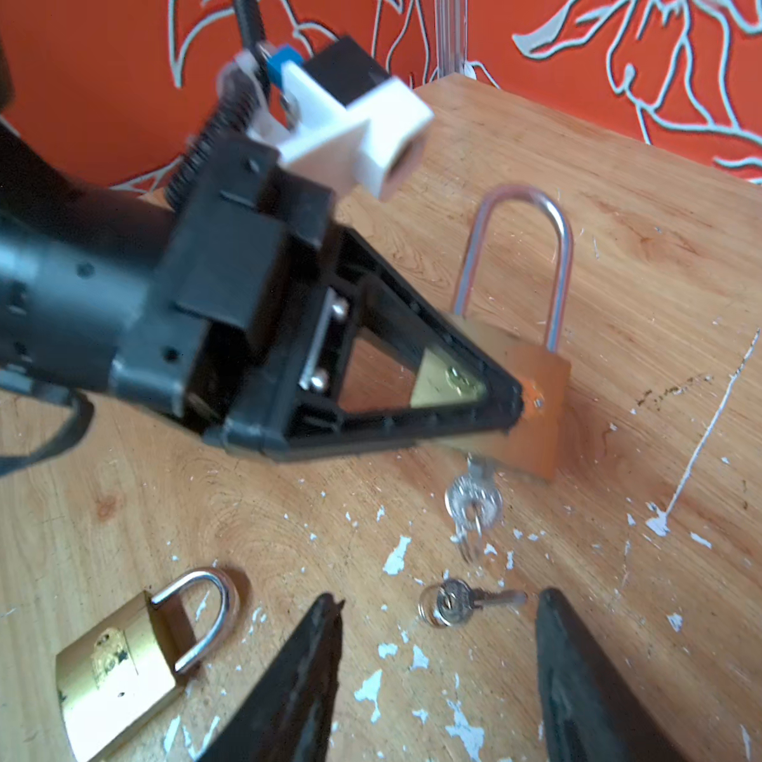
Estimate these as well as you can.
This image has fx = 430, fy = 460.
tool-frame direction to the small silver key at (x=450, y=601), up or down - down
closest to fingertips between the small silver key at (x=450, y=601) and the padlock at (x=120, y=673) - the small silver key
